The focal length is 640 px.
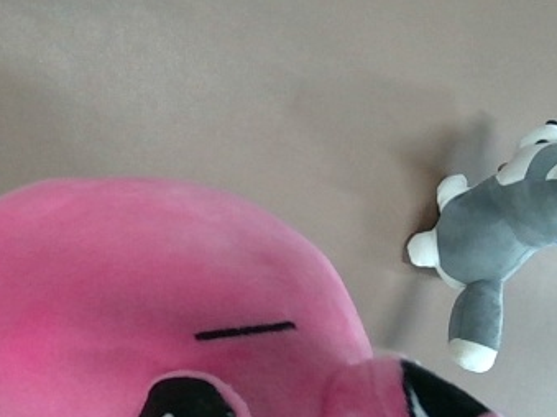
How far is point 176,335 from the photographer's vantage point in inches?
7.09

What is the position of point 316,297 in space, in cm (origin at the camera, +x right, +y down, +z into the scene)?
(1.1, 2.8, 19.4)

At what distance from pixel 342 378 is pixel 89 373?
0.237 ft

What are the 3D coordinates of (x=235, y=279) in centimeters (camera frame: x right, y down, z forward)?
(-1.3, 2.2, 18.9)

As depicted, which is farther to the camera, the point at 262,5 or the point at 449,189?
the point at 449,189

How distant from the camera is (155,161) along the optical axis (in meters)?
0.508

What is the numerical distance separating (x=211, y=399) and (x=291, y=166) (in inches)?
17.96

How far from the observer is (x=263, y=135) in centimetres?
56.7

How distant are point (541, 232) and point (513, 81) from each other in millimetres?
212

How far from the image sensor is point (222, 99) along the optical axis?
534 mm

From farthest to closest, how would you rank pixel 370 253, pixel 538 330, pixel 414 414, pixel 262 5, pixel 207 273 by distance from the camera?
pixel 538 330 → pixel 370 253 → pixel 262 5 → pixel 207 273 → pixel 414 414

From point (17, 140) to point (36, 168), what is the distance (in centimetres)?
2.4

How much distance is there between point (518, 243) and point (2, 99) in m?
0.496

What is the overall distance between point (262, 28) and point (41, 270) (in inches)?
15.66

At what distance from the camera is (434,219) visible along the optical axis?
2.400 feet

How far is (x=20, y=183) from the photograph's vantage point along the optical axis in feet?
1.466

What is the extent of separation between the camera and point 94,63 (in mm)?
464

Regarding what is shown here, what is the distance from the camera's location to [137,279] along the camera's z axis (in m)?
0.185

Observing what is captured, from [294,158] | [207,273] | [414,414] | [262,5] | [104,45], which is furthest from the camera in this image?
[294,158]

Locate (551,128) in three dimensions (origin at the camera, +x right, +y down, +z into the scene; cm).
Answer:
(27.7, -7.9, 67.9)

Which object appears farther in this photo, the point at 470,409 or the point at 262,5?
the point at 262,5

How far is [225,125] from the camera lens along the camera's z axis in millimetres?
541
